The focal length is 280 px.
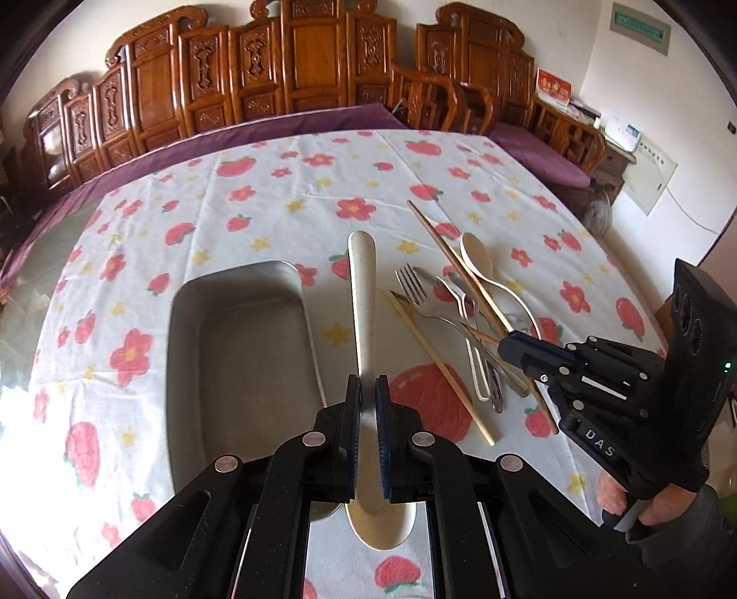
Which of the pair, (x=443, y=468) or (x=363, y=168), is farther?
(x=363, y=168)

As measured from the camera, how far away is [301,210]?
368mm

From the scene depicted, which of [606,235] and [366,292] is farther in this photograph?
[606,235]

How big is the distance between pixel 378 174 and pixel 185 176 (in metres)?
0.39

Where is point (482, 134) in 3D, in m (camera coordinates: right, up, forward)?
(0.353, 0.556, 0.699)

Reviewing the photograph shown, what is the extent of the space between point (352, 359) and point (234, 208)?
0.29 meters

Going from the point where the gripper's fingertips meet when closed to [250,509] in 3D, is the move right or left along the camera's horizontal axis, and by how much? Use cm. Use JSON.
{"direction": "left", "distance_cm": 3.3}

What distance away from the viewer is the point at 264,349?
0.818 feet

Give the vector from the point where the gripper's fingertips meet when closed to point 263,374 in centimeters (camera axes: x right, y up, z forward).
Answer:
(-9.3, -1.9, 10.5)

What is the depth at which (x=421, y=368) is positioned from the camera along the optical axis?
25.2 centimetres

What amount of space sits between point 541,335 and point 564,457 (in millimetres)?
140

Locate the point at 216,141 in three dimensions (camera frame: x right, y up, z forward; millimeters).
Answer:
(-547, 618, 774)

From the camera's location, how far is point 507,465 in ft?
0.21

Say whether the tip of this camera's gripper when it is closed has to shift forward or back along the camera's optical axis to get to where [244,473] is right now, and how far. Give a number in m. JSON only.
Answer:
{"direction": "back", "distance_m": 0.065}

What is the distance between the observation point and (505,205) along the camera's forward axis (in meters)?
0.42

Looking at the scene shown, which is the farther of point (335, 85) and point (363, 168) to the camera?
point (335, 85)

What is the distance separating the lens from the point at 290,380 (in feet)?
0.78

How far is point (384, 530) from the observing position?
101 millimetres

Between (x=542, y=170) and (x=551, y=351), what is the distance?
97.5 cm

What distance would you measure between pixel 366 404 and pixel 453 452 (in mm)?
56

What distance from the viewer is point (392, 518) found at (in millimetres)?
101

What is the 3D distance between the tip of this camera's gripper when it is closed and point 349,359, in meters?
0.12

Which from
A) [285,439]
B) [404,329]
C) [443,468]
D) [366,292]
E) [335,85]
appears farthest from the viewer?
[335,85]

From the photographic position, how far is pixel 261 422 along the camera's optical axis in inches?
8.35

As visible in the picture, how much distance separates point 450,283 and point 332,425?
22.9 centimetres

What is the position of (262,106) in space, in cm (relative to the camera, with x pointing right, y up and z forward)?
(-43.8, 85.9, 88.6)

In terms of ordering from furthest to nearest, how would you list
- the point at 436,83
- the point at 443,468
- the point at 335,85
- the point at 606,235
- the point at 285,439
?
the point at 606,235 > the point at 335,85 > the point at 436,83 > the point at 285,439 > the point at 443,468
